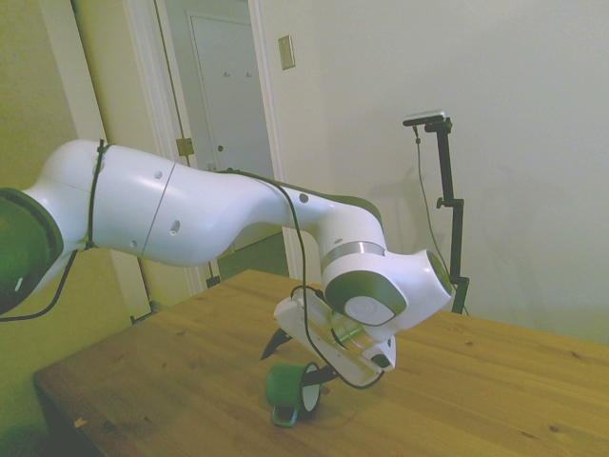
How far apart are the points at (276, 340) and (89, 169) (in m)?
0.407
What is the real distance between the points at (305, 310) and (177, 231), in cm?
26.8
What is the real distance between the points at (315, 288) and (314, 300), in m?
0.021
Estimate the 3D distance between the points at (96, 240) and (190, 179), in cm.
10.7
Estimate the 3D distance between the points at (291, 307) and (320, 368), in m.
0.158
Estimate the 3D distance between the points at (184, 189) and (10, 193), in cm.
13.8
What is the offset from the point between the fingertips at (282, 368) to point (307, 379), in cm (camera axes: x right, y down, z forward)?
4.6, 1.4, -1.2
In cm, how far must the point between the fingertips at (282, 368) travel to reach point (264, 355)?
5.0
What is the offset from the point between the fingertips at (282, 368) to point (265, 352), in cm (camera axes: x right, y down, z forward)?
-2.9, -3.6, -2.2
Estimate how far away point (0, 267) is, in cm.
28.7
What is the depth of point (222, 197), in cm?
40.1
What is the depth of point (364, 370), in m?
0.613
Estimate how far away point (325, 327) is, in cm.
58.2
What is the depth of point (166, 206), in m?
0.366
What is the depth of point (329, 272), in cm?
47.2
